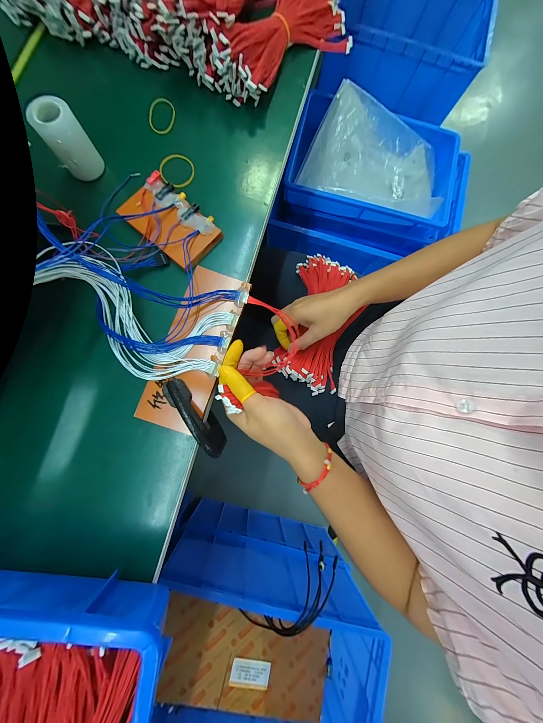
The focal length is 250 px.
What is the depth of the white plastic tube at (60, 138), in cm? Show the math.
Opposite edges: (34, 98), (99, 177)
True size ≈ 12.6 cm
Apparent size = √((99 − 34)² + (177 − 98)²) = 102 px
Distance from the camera = focal length × true size / apparent size = 250 × 12.6 / 102 = 30.9 cm
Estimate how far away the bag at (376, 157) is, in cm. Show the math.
Opposite edges: (311, 142), (441, 200)
True size ≈ 37.9 cm
Apparent size = √((441 − 311)² + (200 − 142)²) = 142 px
Distance from the camera = focal length × true size / apparent size = 250 × 37.9 / 142 = 66.7 cm
